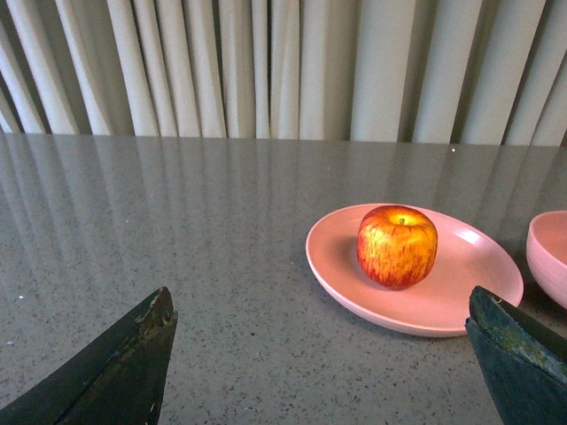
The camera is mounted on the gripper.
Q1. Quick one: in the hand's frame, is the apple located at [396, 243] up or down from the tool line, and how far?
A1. 9 centimetres down

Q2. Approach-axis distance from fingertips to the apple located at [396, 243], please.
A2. about 16 centimetres

